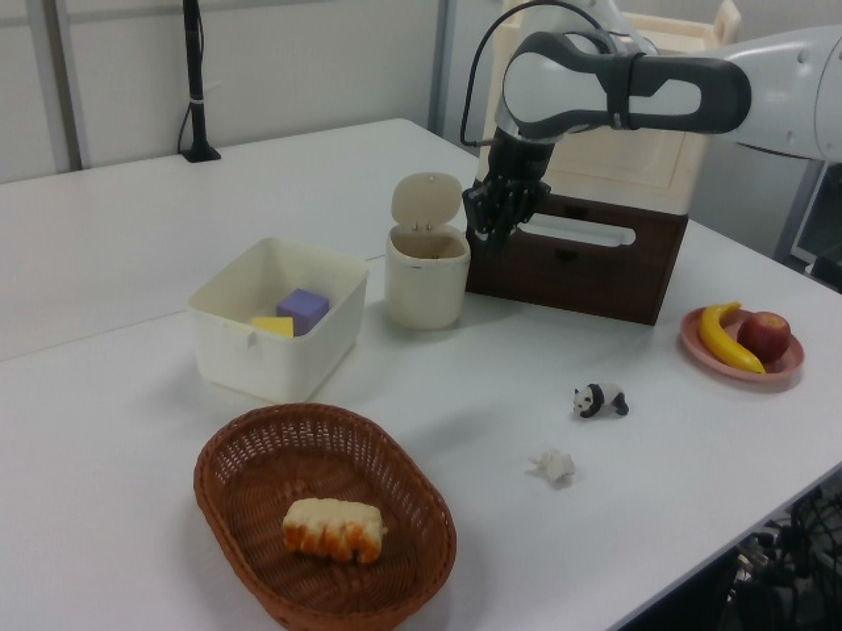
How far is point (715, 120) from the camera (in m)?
0.672
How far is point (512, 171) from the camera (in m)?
0.967
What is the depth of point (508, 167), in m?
0.966
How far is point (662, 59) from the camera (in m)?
0.699
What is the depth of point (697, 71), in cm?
67.0
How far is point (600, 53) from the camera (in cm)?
78.6
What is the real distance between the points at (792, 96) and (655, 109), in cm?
11.0
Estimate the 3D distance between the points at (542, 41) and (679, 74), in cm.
15.1
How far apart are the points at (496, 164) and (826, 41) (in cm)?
41.2
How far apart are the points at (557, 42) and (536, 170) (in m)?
0.220
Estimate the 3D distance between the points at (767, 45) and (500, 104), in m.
0.342
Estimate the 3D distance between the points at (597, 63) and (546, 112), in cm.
6.9
